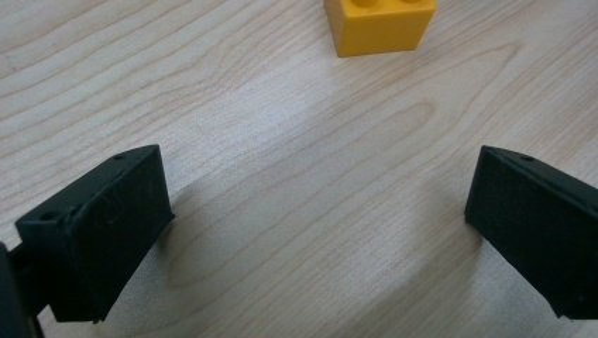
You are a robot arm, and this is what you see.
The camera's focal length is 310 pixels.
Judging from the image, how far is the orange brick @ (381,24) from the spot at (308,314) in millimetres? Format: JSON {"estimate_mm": 96}
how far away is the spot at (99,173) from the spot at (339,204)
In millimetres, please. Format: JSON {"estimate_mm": 64}
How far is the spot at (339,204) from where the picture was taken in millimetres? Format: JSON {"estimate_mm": 96}
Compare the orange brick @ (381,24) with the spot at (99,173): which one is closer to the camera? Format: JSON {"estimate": "spot at (99,173)"}
